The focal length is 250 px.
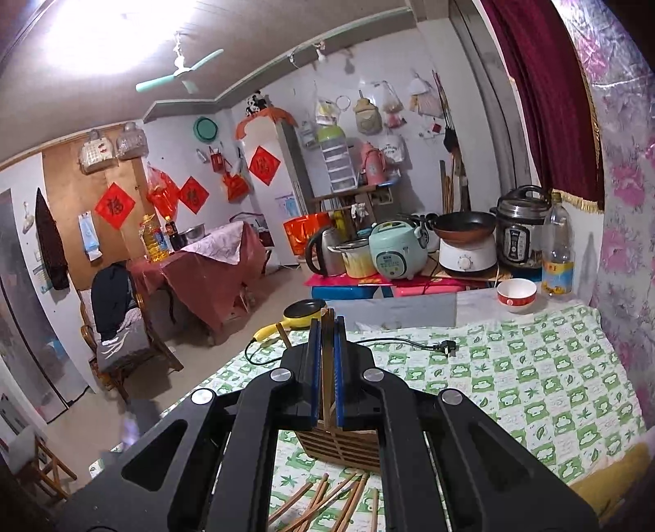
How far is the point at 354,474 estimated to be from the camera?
0.270 metres

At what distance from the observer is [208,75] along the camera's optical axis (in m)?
1.695

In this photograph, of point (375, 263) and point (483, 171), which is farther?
point (483, 171)

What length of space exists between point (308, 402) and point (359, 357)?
3.0 centimetres

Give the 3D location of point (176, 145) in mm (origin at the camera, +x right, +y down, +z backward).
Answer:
(-1718, -1317, -2264)

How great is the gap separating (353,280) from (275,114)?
6.754 ft

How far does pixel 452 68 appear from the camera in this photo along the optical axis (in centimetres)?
144.2

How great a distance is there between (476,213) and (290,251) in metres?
2.243

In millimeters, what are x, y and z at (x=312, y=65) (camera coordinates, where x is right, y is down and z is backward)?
(-165, -2093, -2081)

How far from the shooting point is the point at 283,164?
238.0cm

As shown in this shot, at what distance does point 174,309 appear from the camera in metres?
2.025

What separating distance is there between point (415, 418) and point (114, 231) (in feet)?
8.504

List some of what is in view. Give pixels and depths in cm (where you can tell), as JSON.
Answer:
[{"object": "thin wooden chopstick", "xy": [326, 368]}, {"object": "red-and-white bowl", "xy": [517, 291], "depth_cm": 53.1}]

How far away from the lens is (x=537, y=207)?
2.003 feet

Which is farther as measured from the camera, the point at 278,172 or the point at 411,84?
the point at 278,172

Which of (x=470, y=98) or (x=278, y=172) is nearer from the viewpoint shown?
(x=470, y=98)

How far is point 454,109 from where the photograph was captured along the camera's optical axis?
162.6 centimetres

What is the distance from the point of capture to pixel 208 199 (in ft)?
8.811
